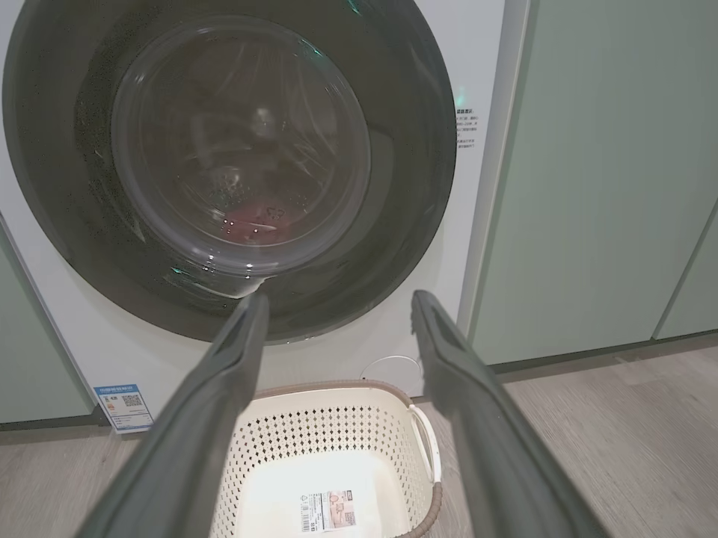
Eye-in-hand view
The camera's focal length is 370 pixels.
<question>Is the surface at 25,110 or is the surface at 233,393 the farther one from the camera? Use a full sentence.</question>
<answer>Of the surface at 25,110 and the surface at 233,393, the one sitting further away is the surface at 25,110.</answer>
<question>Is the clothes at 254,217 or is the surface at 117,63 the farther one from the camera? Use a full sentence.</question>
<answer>Of the clothes at 254,217 and the surface at 117,63, the one sitting further away is the clothes at 254,217.</answer>
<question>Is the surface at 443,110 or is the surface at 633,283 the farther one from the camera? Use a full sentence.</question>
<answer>Of the surface at 443,110 and the surface at 633,283, the one sitting further away is the surface at 633,283.</answer>
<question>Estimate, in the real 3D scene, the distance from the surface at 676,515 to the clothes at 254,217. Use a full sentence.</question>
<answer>The surface at 676,515 and the clothes at 254,217 sit about 74.9 centimeters from each other.</answer>
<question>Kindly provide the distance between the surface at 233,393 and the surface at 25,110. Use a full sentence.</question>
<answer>The Euclidean distance from the surface at 233,393 to the surface at 25,110 measures 42.4 centimeters.</answer>
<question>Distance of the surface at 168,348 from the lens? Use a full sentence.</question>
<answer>The surface at 168,348 is at a depth of 54.7 centimeters.</answer>
